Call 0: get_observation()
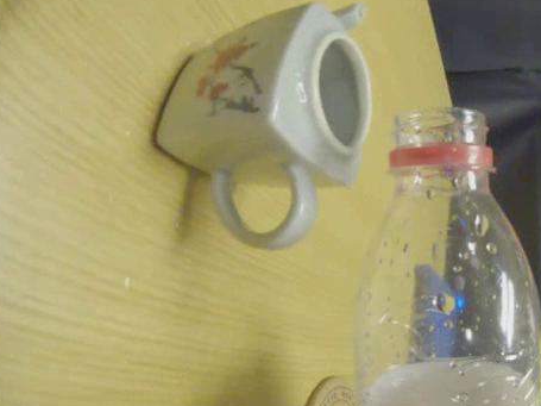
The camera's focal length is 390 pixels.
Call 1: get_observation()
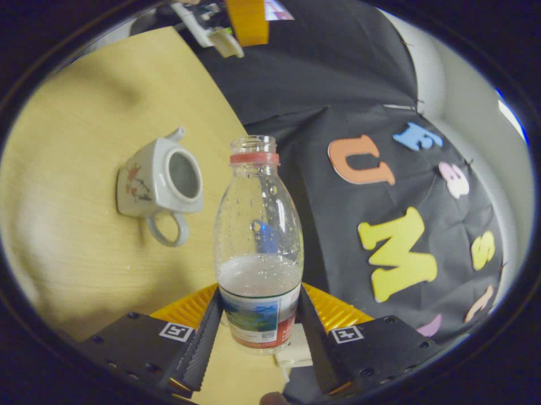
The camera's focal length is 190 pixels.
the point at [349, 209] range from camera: 65.6 centimetres
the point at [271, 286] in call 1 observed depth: 9.7 centimetres
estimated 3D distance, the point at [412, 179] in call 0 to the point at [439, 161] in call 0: 1.0 centimetres
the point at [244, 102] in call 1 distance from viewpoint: 91.1 centimetres
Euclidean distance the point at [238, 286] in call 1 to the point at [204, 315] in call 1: 3.1 centimetres
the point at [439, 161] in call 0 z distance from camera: 9.8 centimetres
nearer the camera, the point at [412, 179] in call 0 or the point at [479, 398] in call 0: the point at [479, 398] in call 0
